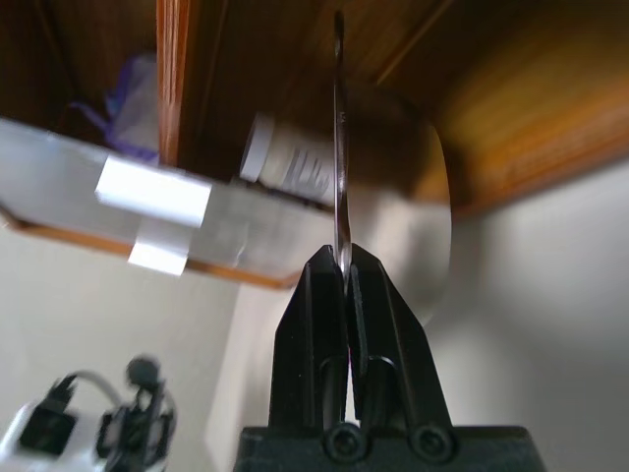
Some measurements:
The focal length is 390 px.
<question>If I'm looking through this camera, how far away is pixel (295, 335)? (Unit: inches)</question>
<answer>2.9 inches.</answer>
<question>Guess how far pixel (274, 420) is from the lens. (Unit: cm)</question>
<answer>Somewhere near 6.4 centimetres.</answer>
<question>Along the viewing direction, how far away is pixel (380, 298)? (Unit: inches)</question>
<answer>Maybe 3.2 inches.</answer>
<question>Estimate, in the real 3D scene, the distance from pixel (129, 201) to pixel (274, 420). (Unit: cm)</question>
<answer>Just about 19.2 centimetres.</answer>
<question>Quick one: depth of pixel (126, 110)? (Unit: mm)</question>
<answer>Pixel (126, 110) sits about 346 millimetres away.</answer>
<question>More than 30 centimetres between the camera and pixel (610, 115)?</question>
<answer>no</answer>
